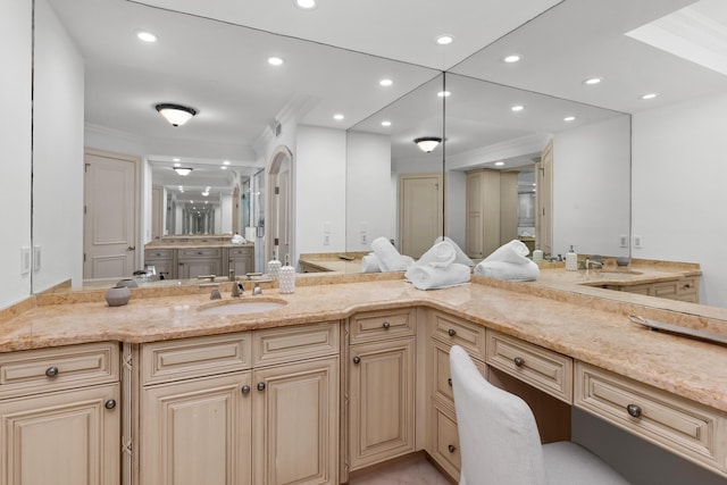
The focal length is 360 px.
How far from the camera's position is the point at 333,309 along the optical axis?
1685 mm

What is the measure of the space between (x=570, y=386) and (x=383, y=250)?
5.47ft

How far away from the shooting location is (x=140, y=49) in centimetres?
196

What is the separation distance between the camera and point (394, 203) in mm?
2707

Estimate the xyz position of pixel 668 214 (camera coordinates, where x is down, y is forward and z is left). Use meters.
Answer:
(-0.11, 1.41, -1.18)

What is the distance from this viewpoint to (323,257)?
261cm

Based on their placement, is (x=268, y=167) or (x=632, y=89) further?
(x=268, y=167)

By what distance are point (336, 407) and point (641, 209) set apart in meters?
1.57

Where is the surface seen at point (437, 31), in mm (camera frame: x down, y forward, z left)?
(-1194, 2061, -420)

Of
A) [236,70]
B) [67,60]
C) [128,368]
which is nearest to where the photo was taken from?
[128,368]

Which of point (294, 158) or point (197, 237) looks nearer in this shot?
point (197, 237)

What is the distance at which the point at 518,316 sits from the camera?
1.58 m

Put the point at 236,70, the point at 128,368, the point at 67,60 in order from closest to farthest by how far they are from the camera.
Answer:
the point at 128,368 < the point at 67,60 < the point at 236,70

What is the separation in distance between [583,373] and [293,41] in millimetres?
2189

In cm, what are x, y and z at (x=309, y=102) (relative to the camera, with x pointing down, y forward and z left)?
(-92, 239, 35)

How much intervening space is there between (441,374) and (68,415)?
153cm

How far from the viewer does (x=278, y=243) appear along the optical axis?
7.64 ft

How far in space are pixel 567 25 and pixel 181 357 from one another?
7.80 feet

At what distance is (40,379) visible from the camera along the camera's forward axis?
1.23 meters

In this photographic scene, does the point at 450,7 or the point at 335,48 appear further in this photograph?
the point at 335,48

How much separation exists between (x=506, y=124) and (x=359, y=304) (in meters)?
1.43

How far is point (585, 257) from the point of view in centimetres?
194

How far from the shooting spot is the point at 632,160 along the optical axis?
5.10ft
